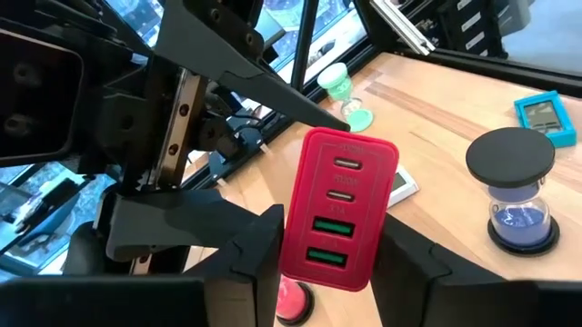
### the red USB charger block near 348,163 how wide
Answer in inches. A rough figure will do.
1 inch

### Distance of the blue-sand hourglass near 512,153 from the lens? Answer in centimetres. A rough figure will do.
Roughly 19 centimetres.

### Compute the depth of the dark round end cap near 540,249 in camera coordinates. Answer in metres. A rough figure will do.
It's roughly 0.22 metres from the lens.

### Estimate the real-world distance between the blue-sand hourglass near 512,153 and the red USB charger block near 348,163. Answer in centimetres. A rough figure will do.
About 16 centimetres, straight-line.

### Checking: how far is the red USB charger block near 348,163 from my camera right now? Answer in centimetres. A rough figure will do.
The camera is 8 centimetres from the red USB charger block near 348,163.

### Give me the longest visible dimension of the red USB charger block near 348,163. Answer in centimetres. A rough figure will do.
around 4 centimetres

